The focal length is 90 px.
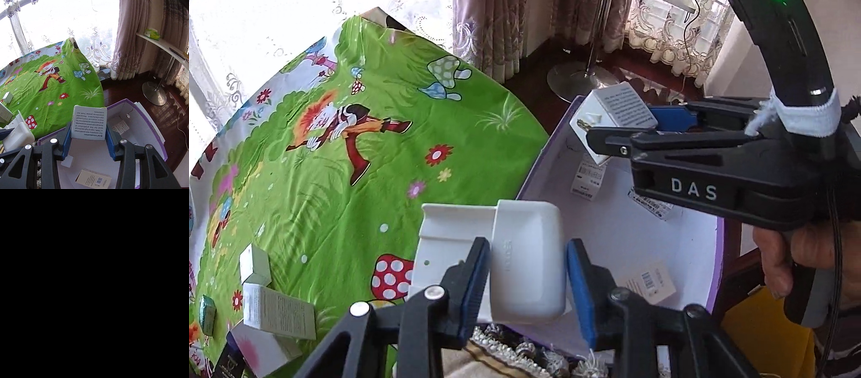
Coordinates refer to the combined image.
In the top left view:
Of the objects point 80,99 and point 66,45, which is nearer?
point 80,99

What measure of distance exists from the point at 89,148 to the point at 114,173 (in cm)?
13.6

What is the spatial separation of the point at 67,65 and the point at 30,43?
0.479 meters

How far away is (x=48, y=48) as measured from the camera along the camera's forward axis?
547 mm

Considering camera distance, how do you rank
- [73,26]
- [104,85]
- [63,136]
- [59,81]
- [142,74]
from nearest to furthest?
[63,136], [59,81], [73,26], [104,85], [142,74]

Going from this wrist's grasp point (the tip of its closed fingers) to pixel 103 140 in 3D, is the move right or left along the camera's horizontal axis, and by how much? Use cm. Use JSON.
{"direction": "right", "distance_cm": 2.0}

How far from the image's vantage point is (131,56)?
836 millimetres

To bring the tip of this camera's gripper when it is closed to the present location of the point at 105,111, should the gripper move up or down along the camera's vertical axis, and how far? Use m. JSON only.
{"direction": "up", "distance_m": 0.025}

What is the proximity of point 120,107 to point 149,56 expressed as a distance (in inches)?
46.04

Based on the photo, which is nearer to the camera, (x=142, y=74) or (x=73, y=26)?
(x=73, y=26)

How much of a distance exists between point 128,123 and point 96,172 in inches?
8.14

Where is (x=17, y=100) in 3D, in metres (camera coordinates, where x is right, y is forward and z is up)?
(-0.339, 0.288, -0.019)

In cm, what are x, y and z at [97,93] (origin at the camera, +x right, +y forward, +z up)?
(1.1, 29.4, 0.5)

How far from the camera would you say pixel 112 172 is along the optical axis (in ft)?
0.697

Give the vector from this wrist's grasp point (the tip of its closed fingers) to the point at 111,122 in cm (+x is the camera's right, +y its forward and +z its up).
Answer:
(7.5, 20.3, -6.2)

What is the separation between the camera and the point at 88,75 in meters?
0.323

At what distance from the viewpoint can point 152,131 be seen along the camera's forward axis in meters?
0.208

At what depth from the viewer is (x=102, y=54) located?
0.971 metres

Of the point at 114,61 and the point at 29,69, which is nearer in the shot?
the point at 29,69

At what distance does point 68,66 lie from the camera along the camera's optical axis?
375 mm

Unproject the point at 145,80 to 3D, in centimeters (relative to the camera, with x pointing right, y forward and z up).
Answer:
(79.7, 123.4, 22.5)

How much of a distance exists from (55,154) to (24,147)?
32mm

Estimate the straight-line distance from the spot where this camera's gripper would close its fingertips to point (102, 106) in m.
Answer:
0.149

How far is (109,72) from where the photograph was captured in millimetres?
1177

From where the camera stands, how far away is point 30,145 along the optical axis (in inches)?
2.28

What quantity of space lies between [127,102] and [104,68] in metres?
0.997

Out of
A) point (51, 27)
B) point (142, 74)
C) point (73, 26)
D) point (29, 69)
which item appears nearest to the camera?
point (29, 69)
